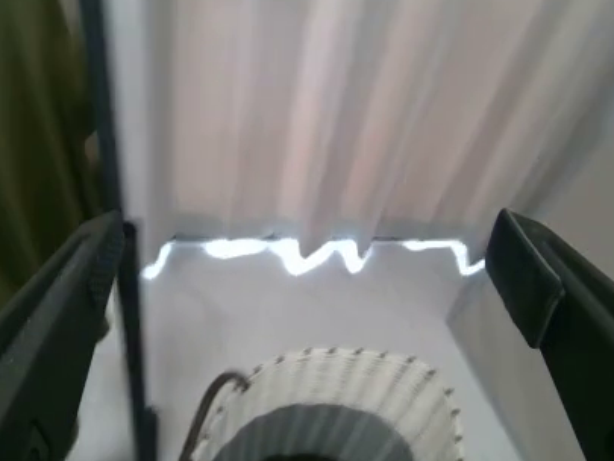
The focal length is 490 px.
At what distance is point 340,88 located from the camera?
1130mm

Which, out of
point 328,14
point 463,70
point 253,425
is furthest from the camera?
point 463,70

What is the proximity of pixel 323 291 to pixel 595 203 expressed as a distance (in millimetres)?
690

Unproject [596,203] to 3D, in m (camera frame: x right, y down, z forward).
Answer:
(0.603, -0.055, 1.064)

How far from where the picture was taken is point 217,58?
1.044m

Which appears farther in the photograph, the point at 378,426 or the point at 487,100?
the point at 487,100

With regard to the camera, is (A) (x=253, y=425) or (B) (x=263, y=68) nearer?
(A) (x=253, y=425)

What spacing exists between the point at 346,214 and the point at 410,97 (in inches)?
15.81

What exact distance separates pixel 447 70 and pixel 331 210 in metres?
0.484

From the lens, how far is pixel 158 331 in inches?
47.65

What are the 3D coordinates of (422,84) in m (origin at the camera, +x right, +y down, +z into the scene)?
(0.271, -0.346, 1.186)

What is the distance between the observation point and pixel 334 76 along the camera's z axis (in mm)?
1123

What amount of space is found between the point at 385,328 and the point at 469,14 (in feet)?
2.614

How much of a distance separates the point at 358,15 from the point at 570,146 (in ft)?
1.905

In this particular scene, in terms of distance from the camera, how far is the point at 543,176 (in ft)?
4.039

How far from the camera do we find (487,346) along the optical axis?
1.267 metres

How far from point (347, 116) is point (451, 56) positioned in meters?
0.268

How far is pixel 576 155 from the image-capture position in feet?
3.770

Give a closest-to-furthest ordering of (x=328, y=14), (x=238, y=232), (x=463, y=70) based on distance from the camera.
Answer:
1. (x=328, y=14)
2. (x=463, y=70)
3. (x=238, y=232)

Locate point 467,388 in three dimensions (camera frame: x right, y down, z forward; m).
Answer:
(0.409, 0.405, 1.275)

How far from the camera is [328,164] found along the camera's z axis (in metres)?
1.292

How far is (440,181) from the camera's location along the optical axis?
4.807 feet
